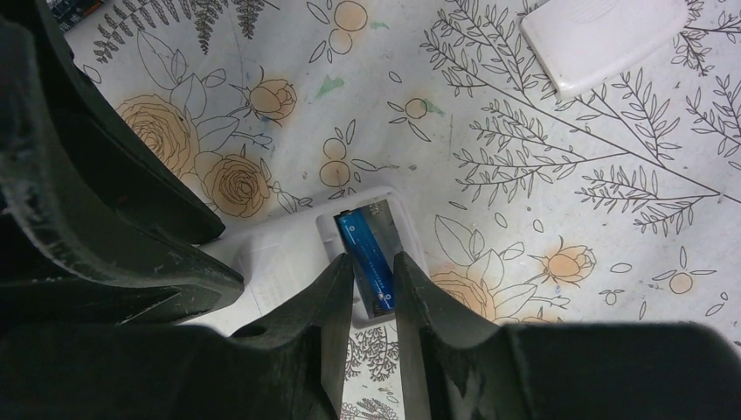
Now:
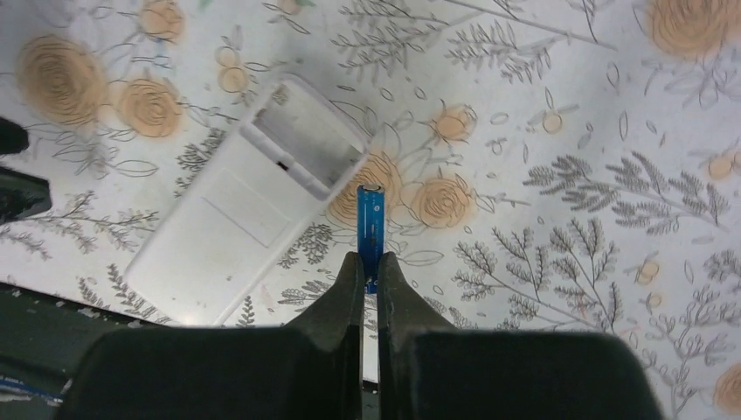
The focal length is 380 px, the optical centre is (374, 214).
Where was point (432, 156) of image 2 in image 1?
[535, 293]
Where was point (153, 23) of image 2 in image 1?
[263, 101]
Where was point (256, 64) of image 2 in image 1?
[364, 162]
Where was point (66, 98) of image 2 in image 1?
hidden
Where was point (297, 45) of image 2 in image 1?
[414, 150]
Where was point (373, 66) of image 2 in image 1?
[493, 189]
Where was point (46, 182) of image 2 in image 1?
moved
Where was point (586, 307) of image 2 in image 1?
out of view
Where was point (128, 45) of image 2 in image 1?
[230, 119]
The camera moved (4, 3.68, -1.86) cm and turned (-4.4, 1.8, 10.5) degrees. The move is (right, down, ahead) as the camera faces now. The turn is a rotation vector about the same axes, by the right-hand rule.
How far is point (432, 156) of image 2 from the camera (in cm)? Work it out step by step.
In image 1: (535, 293)
Lens distortion: small
With the camera's turn undone = (535, 293) rotated by (4.4, -1.8, -10.5) degrees = (528, 234)
Parallax in x = 528 - 432 = 96 px
Pixels from centre = 528 - 374 = 154 px
Depth = (focal length * move right - pixels from centre * move ahead) / parallax = (380 * 4 - 154 * (-1.86)) / 96 = (1520 - (-286.44)) / 96 = 1806.44 / 96 = 18.8 cm
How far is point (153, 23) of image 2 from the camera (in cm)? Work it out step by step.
In image 1: (263, 101)
Lens distortion: small
With the camera's turn undone = (263, 101) rotated by (4.4, -1.8, -10.5) degrees = (225, 91)
Parallax in x = 225 - 153 = 72 px
Pixels from centre = 225 - 374 = -149 px
Depth = (focal length * move right - pixels from centre * move ahead) / parallax = (380 * 4 - (-149) * (-1.86)) / 72 = (1520 - 277.14) / 72 = 1242.86 / 72 = 17.3 cm
